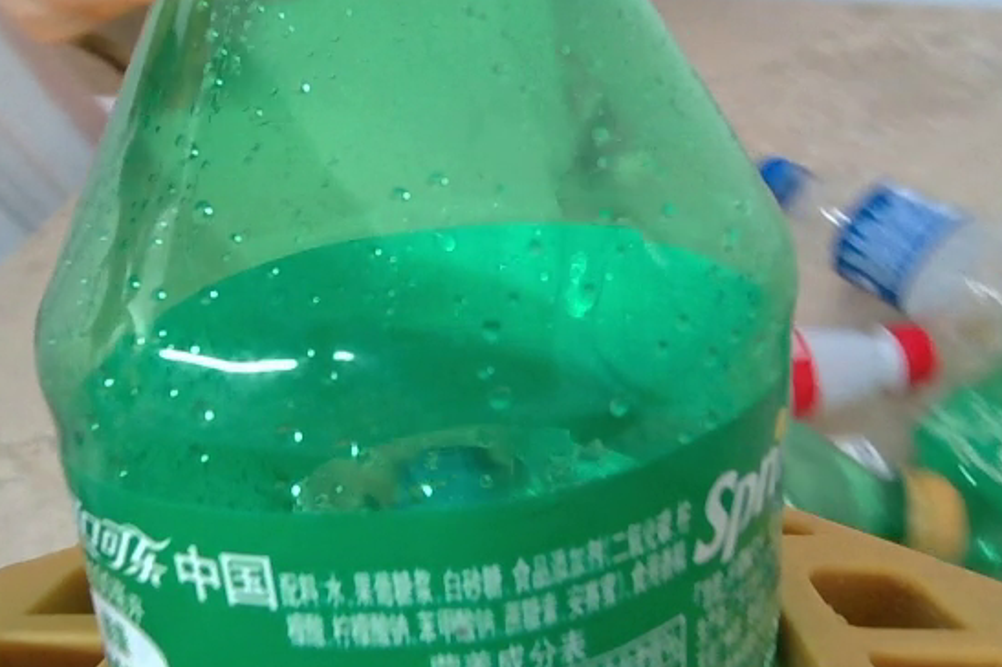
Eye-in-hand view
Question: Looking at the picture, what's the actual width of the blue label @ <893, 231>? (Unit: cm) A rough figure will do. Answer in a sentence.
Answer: A grasp on the blue label @ <893, 231> requires a jaw opening of about 4 cm.

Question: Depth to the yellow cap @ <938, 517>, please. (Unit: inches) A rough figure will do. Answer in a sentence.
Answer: Looking through the camera, the yellow cap @ <938, 517> is about 10 in away.

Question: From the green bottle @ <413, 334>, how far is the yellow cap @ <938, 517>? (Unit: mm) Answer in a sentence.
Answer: distance from the green bottle @ <413, 334> to the yellow cap @ <938, 517> is roughly 267 mm

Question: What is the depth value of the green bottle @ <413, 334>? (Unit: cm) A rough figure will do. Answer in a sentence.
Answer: The z-distance from the camera to the green bottle @ <413, 334> is 5 cm.

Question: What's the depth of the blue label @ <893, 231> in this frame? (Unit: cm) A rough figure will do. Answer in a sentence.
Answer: The blue label @ <893, 231> sits 35 cm from the camera.

